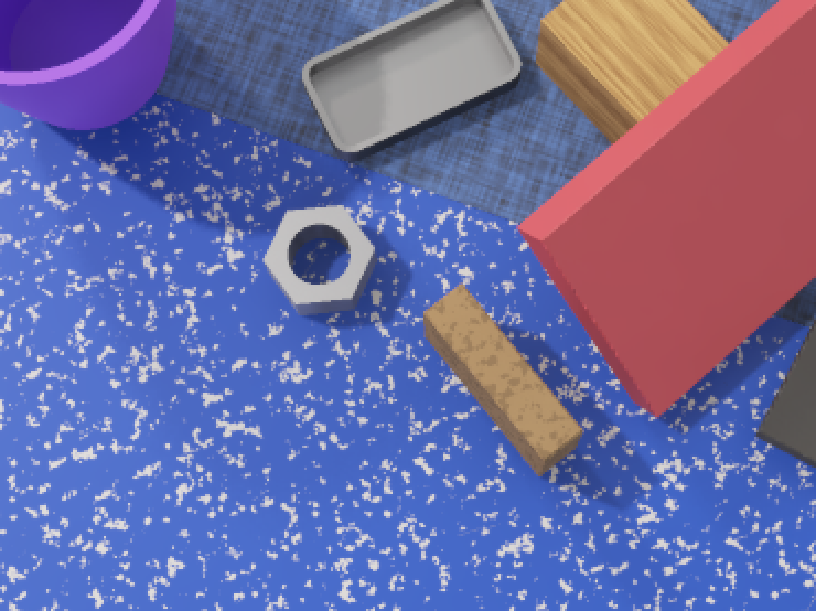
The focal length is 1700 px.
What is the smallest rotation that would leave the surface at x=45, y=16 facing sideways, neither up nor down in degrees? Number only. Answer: 90
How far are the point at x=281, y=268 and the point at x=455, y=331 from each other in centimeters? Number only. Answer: 7
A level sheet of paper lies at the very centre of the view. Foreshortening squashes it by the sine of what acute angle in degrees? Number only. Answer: 77
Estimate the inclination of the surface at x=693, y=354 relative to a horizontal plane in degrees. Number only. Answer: 41
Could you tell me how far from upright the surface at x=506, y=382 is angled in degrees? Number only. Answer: 90
